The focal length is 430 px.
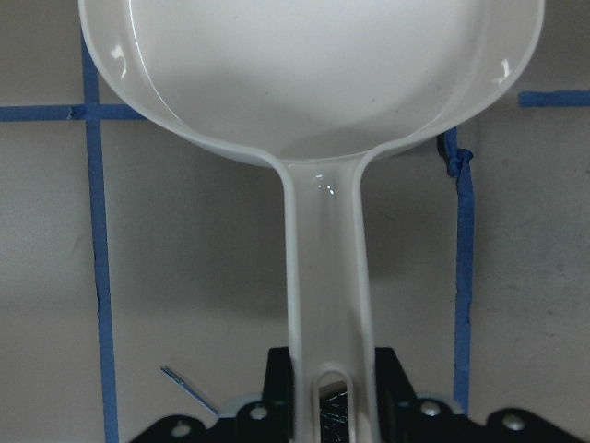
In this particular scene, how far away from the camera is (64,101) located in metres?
0.28

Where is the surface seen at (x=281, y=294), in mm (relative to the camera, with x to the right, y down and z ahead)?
(-10, 47, 281)

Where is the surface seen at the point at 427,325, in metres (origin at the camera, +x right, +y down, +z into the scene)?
(0.084, 0.066, 0.275)

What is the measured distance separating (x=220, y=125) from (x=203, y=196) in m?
0.07

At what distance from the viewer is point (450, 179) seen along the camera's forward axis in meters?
0.27

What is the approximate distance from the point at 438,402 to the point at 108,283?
23.9cm

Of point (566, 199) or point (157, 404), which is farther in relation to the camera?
point (157, 404)

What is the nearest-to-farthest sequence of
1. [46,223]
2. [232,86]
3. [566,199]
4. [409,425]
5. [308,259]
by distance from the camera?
[409,425] < [308,259] < [232,86] < [566,199] < [46,223]

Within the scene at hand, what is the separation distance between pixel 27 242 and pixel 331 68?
0.762ft

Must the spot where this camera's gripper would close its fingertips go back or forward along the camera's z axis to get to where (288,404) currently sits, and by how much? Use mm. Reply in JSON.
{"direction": "back", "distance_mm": 38}

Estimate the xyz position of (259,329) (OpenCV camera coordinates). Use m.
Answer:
(-0.025, 0.070, 0.284)

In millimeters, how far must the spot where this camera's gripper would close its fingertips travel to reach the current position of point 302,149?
113

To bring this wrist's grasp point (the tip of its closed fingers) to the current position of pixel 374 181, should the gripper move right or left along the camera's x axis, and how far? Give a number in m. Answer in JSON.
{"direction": "right", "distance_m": 0.036}

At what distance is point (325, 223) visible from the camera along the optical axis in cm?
16.4

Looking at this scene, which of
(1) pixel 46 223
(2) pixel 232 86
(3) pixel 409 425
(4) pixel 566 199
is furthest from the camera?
(1) pixel 46 223

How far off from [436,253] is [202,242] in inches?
5.95

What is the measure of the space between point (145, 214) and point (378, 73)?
171mm

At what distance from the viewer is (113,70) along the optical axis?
0.19 m

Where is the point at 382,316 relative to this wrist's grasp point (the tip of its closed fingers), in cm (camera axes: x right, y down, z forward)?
(4.2, 0.3, 11.7)

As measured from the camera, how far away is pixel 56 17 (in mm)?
275

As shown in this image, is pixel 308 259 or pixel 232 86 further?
pixel 232 86

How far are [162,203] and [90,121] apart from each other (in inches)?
2.80

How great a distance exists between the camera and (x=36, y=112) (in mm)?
281

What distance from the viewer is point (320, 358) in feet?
0.50

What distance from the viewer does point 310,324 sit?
156 millimetres

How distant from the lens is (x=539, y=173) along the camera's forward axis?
0.860 ft

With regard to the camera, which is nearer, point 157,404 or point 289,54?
point 289,54
